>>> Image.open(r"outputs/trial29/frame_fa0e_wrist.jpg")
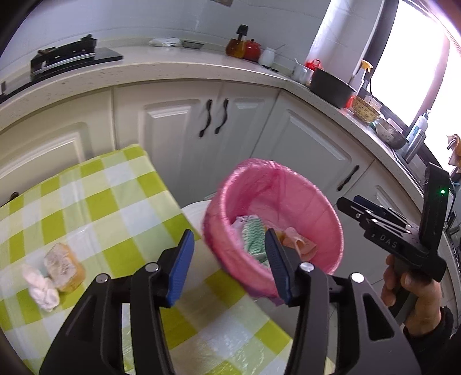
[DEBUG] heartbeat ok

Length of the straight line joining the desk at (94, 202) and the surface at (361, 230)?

approximately 82.7 centimetres

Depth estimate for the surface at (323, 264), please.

approximately 26.5 centimetres

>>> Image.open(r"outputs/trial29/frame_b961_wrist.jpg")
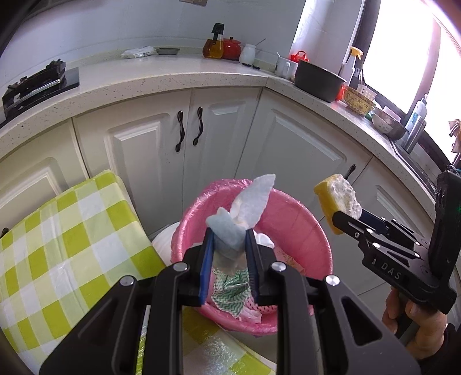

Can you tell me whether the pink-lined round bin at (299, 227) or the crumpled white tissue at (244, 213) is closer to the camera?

the crumpled white tissue

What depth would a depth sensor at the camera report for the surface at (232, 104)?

approximately 53.3 centimetres

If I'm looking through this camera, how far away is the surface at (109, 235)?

approximately 25.0 centimetres

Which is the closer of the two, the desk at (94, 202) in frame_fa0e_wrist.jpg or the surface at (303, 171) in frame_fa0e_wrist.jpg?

the desk at (94, 202) in frame_fa0e_wrist.jpg

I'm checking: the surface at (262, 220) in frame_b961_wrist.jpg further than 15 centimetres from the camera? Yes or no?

yes

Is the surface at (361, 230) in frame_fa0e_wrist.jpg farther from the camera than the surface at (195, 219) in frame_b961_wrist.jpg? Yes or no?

yes

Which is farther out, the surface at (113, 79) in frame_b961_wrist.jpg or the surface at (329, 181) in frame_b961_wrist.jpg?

the surface at (113, 79) in frame_b961_wrist.jpg

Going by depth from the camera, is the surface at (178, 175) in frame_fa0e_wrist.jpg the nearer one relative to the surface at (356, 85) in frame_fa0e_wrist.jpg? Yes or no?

yes

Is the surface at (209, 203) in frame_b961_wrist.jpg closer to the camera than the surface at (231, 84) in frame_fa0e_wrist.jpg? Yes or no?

yes

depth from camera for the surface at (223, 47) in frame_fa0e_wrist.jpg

approximately 79.4 centimetres

